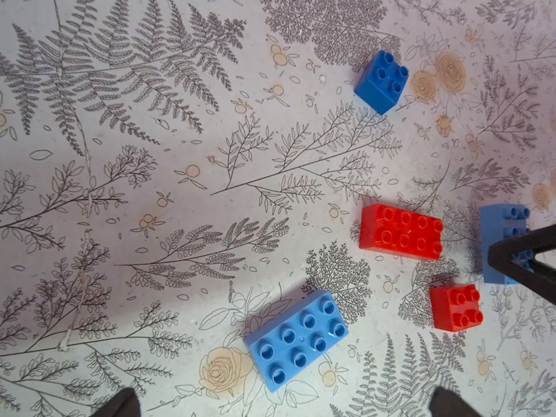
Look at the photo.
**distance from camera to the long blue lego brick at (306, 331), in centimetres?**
19.8 cm

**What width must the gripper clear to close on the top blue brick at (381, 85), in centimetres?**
3.5 cm

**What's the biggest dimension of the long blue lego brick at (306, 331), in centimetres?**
6.2 cm

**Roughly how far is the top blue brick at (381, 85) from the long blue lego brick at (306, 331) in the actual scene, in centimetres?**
18.7 cm

